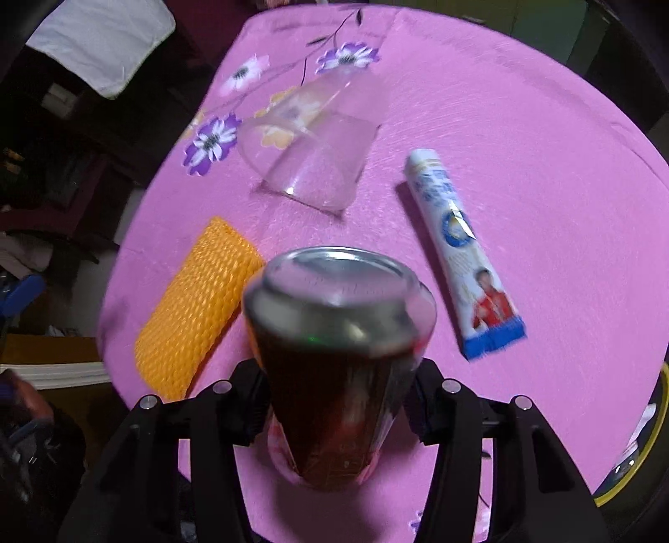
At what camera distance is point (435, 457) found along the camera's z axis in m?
0.128

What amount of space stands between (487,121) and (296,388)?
21.6cm

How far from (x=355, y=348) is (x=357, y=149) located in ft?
0.500

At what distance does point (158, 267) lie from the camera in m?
0.203

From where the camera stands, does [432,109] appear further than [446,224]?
Yes

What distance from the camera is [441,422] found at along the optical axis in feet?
0.216

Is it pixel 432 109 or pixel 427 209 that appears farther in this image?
pixel 432 109

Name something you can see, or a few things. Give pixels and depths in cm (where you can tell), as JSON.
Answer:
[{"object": "yellow-rimmed container", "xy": [644, 451]}, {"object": "red soda can", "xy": [335, 376], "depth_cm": 6.3}]

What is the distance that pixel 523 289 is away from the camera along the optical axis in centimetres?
13.0

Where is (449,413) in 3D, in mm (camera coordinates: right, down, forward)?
(38, 44, 68)

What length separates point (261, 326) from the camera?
0.070 m

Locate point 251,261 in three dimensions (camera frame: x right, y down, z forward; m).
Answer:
(-0.051, -0.009, 0.158)

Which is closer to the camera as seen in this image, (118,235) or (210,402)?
(210,402)

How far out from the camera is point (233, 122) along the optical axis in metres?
0.207

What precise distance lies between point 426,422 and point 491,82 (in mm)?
259

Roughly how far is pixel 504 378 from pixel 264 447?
0.173m

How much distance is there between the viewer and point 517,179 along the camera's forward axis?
13.8cm

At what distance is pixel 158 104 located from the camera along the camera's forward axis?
83.6 cm
